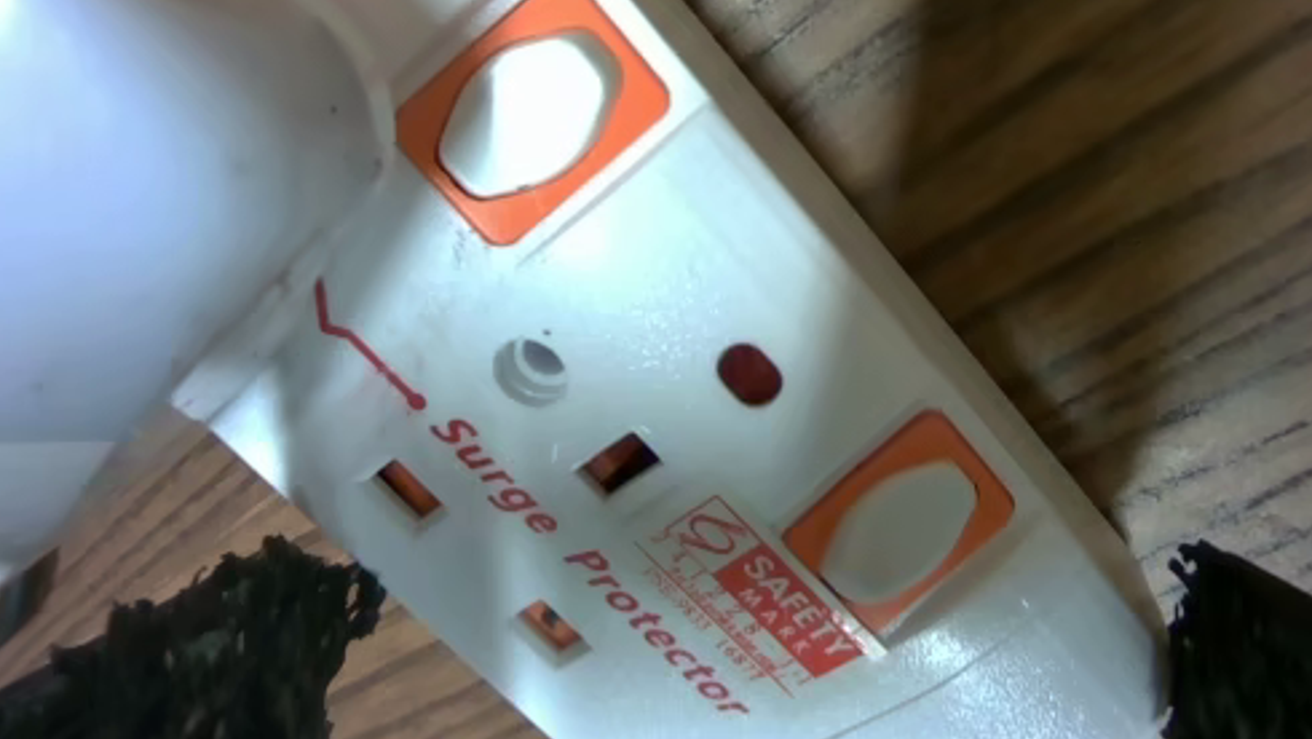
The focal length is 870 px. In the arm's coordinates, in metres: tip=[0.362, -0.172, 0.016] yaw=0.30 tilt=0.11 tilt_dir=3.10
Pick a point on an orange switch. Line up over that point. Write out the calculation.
Orange switch: at (917, 507)
Going straight down, the gripper lands at: (762, 595)
Gap right in the image: about 0.016 m
Gap up in the image: about 0.013 m
Image right, in the arm's axes = (cos(yaw), sin(yaw)) = (cos(0.30), sin(0.30)) = (0.955, 0.296)
Image up, in the arm's axes = (-sin(yaw), cos(yaw)) = (-0.296, 0.955)
Move = gap right * image right + gap up * image up = 0.016 * (0.955, 0.296) + 0.013 * (-0.296, 0.955) = (0.011, 0.017) m
Goal = tip + move = (0.362, -0.172) + (0.011, 0.017) = (0.373, -0.155) m
Distance to move = sqrt(0.011^2 + 0.017^2) = 0.02025 m
Lined up already (within 0.02 m)? 0.02025 >= 0.02, so no
